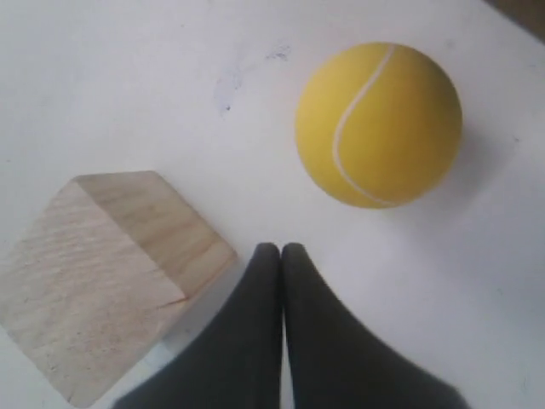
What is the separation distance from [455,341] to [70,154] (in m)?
0.204

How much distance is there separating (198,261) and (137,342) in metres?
0.038

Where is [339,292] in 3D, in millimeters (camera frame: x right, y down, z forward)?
(31, 48, 192)

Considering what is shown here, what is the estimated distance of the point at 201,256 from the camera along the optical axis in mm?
172

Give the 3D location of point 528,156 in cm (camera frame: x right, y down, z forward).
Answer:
(11.0, -1.3, 18.1)

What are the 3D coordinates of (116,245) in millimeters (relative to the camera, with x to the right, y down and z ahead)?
(-52, 20, 143)

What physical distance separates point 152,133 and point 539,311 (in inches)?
7.57

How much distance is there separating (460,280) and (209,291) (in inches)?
4.45

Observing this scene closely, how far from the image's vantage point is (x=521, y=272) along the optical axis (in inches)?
7.08

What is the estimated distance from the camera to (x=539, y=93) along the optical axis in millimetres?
181

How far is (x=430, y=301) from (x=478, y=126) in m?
0.079

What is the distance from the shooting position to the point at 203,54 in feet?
0.679

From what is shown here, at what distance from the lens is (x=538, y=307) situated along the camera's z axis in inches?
7.02

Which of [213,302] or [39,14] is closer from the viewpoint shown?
[213,302]

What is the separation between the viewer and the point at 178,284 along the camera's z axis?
0.143m

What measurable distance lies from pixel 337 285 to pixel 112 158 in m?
0.127

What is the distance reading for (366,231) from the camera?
191 mm

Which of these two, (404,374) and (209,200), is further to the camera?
(209,200)

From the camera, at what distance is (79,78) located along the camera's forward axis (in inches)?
8.58

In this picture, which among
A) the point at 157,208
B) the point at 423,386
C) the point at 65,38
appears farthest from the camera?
the point at 65,38

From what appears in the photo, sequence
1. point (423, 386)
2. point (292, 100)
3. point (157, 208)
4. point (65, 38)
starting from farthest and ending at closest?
point (65, 38)
point (292, 100)
point (157, 208)
point (423, 386)

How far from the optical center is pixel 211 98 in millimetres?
206
